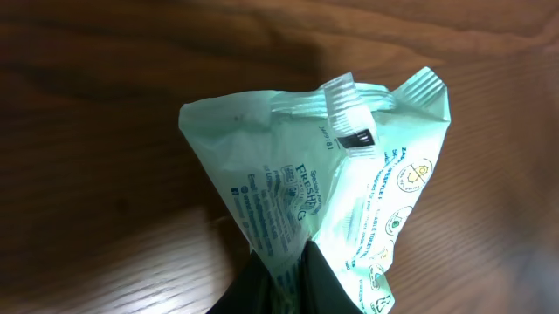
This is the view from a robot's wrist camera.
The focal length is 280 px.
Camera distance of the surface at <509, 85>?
23.1 centimeters or so.
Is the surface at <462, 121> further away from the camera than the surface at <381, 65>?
yes
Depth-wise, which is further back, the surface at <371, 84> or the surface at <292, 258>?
The surface at <371, 84> is further.
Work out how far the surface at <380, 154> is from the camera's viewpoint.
Approximately 10.9 centimeters.
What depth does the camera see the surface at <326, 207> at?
I'd say 10.7 centimeters.
